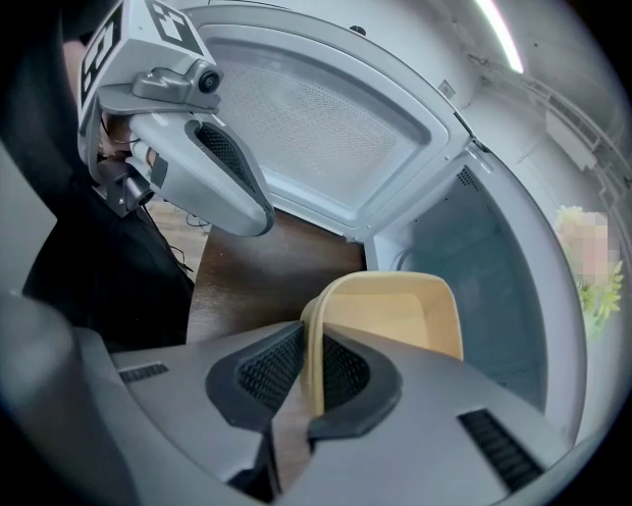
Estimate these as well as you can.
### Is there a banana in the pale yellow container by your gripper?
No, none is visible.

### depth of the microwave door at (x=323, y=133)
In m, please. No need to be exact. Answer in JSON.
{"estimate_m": 0.15}

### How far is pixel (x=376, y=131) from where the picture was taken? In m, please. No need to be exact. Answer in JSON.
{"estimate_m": 0.14}

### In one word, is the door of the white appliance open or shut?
Open

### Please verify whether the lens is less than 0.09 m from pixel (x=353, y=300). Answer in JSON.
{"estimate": false}

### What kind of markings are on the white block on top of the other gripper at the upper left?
Black-and-white square marker patterns

